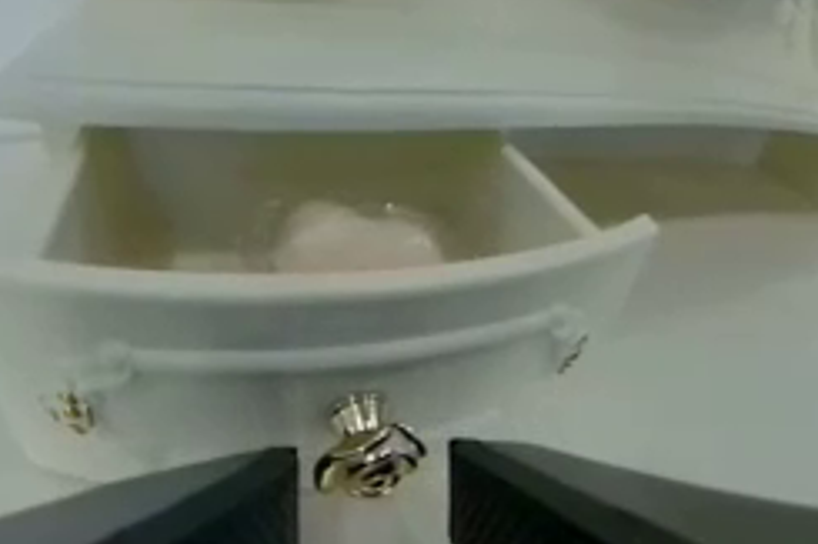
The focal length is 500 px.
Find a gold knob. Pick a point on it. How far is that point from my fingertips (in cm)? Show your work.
Where the fingertips would meet: at (389, 447), depth ≈ 11.0 cm
Gold knob: at (368, 448), depth ≈ 8.4 cm
Ahead = object depth - fingertip depth = 8.4 - 11.0 = -2.6 cm
Right of the fingertips ≈ -0.6 cm
Down from the fingertips ≈ -1.2 cm
Straight-line distance = √(ahead² + right² + down²) = √((-2.6)² + (-0.6)² + (-1.2)²) = 2.9 cm
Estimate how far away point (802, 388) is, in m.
0.185
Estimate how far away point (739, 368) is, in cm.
19.3
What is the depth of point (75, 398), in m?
0.077
